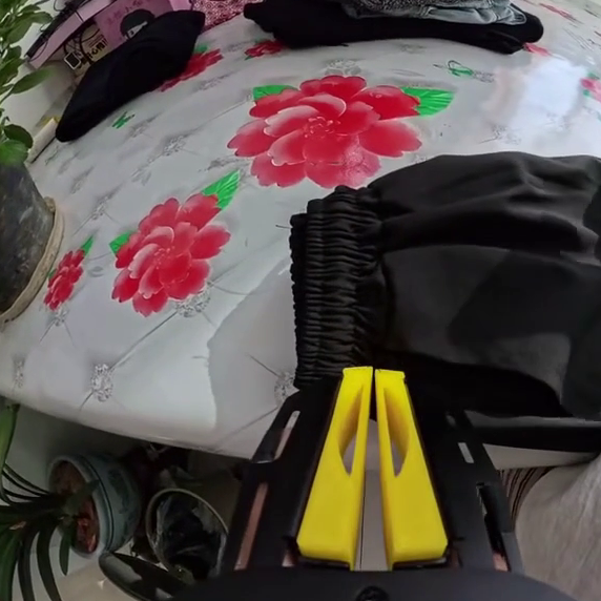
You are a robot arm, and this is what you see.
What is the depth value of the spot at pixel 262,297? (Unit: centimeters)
I'd say 25.2cm.

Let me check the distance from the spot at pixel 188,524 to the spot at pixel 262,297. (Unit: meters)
0.975m

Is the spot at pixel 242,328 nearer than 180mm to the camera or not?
no

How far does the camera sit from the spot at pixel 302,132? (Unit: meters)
Estimated at 0.328m.

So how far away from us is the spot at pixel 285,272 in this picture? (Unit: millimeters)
The spot at pixel 285,272 sits about 257mm away.

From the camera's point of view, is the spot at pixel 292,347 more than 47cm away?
no

